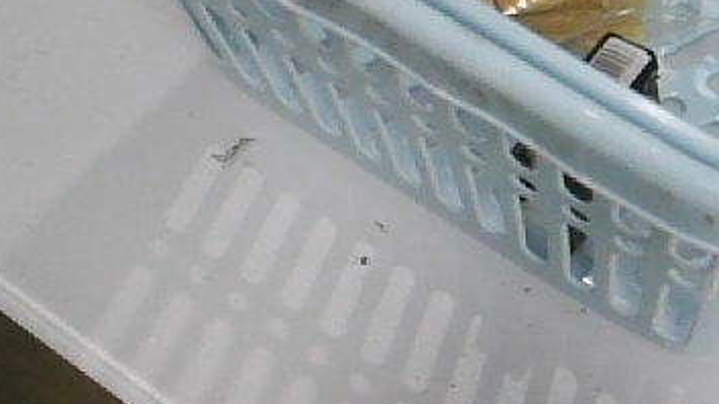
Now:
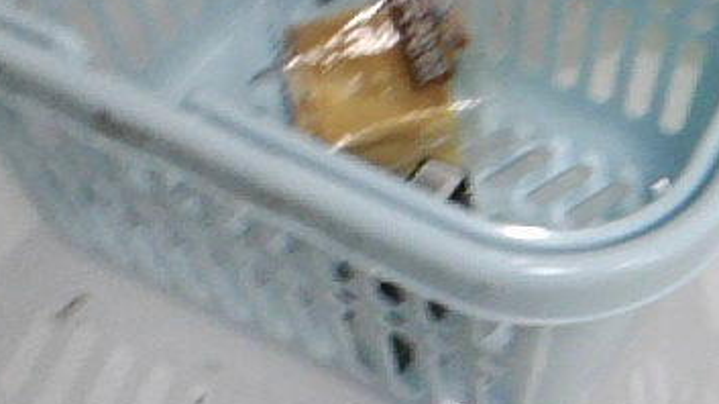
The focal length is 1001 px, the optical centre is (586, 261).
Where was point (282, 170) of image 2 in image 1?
[492, 55]
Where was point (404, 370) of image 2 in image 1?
[572, 256]
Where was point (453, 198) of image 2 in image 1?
[638, 83]
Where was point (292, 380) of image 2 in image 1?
[450, 253]
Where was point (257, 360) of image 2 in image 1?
[417, 227]
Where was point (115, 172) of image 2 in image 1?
[295, 20]
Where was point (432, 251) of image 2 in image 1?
[656, 171]
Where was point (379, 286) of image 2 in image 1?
[564, 178]
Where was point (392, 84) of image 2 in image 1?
out of view
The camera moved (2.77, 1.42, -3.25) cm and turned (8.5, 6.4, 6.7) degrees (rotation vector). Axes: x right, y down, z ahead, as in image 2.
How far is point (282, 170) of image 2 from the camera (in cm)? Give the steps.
Same point in image 1: (492, 55)
Lens distortion: small
With the camera's turn undone = (492, 55) rotated by (-8.5, -6.4, -6.7) degrees = (365, 223)
Shift in x = 365 - 282 = 83 px
Pixels from centre = 365 - 586 = -221 px
Depth = (focal length × move right - pixels from centre × move ahead) / shift = (1001 × 2.77 - (-221) × (-3.25)) / 83 = (2772.77 - 718.25) / 83 = 2054.52 / 83 = 24.8 cm
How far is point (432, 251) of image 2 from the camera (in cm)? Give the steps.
Same point in image 1: (656, 171)
Lens distortion: small
With the camera's turn undone = (656, 171) rotated by (-8.5, -6.4, -6.7) degrees = (542, 319)
Shift in x = 542 - 432 = 110 px
Pixels from centre = 542 - 586 = -44 px
Depth = (focal length × move right - pixels from centre × move ahead) / shift = (1001 × 2.77 - (-44) × (-3.25)) / 110 = (2772.77 - 143) / 110 = 2629.77 / 110 = 23.9 cm
